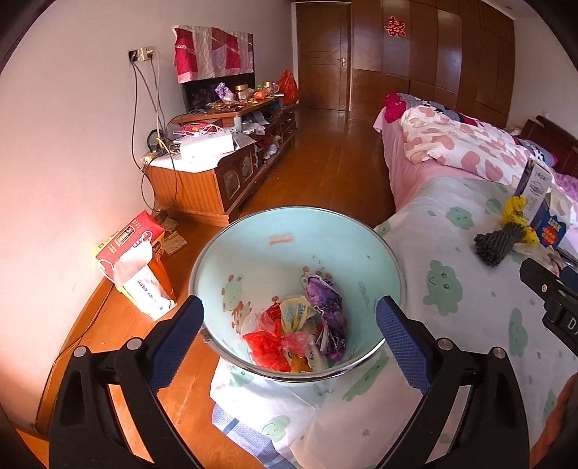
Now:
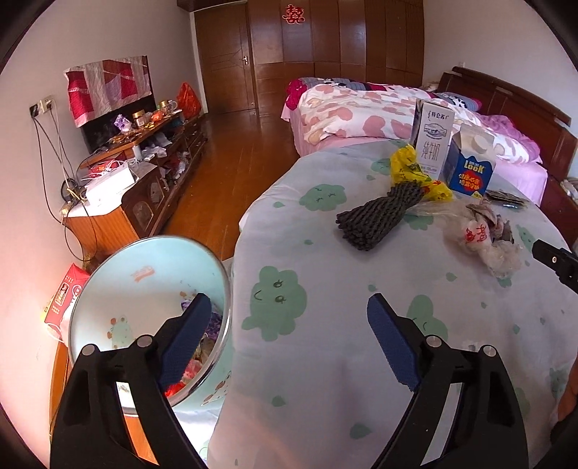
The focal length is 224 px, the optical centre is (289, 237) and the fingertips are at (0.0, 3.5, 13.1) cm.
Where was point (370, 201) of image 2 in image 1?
[496, 231]
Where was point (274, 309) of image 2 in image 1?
[444, 293]
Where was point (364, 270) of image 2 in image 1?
[489, 280]
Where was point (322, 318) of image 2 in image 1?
[471, 306]
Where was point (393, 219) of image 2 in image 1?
[508, 249]
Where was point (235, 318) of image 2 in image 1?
[416, 294]
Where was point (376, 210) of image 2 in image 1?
[501, 239]
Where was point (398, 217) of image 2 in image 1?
[510, 248]
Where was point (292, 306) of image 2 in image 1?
[454, 293]
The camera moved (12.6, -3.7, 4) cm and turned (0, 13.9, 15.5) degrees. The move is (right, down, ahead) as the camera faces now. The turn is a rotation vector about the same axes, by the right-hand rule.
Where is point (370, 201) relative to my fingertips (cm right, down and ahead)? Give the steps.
In image 1: (496, 231)
Lens distortion: too large to triangulate
Depth ~ 23.0 cm
Right of the camera ~ 8.9 cm
Down from the camera ~ -3.9 cm
Offset = (right, down, depth) - fingertips = (8.9, -3.9, 23.0) - (0.0, 3.5, 13.1) = (8.9, -7.4, 9.9) cm
Between the fingers? no
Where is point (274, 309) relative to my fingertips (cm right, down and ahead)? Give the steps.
In image 1: (444, 293)
Lens distortion: too large to triangulate
Depth ~ 16.7 cm
Right of the camera ~ -1.1 cm
Down from the camera ~ 5.6 cm
Offset = (right, down, depth) - fingertips = (-1.1, 5.6, 16.7) - (0.0, 3.5, 13.1) = (-1.1, 2.1, 3.6) cm
Between the fingers? no
